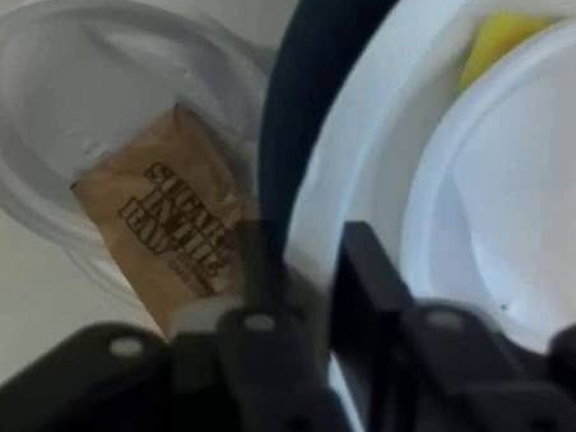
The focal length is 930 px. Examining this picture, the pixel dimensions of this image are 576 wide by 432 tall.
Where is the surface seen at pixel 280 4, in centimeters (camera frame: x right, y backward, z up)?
(-0.2, -25.2, 5.7)

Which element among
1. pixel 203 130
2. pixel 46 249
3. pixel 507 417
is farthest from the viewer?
pixel 46 249

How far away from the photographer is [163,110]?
257 millimetres

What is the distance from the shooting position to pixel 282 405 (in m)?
0.10

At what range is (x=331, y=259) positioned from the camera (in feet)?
0.53

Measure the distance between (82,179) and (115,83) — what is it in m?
0.04

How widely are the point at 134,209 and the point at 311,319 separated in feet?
0.39

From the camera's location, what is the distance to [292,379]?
11.1cm

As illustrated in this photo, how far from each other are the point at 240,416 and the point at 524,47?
12.4 cm

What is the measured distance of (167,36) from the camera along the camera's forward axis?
234mm

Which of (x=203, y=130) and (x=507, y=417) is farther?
(x=203, y=130)

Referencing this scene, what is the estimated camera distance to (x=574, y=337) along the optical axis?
13.1cm

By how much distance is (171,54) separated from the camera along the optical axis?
238 millimetres

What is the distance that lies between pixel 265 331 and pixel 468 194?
105mm

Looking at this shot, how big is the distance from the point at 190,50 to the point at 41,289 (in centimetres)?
11.9

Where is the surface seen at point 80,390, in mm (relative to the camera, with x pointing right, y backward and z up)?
(-24, -109, -21)

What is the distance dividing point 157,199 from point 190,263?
0.02 meters

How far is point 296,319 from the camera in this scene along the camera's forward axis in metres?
0.13

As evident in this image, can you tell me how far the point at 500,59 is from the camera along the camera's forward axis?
200 mm

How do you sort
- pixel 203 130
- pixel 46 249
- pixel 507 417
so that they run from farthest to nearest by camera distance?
pixel 46 249 > pixel 203 130 > pixel 507 417

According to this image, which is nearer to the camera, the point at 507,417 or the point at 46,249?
the point at 507,417

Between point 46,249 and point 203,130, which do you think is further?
point 46,249

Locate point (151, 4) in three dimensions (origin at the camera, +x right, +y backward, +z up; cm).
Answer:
(-3.2, -21.8, 5.0)
